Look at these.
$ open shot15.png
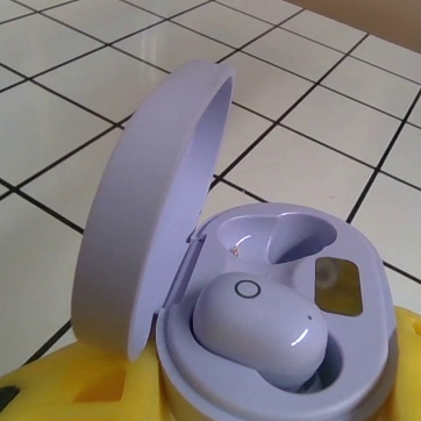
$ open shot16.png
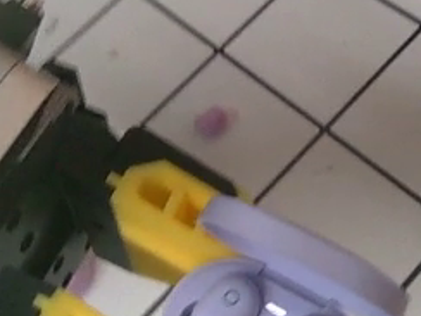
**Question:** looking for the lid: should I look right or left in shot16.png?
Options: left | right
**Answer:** right

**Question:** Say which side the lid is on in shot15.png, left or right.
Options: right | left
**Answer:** left

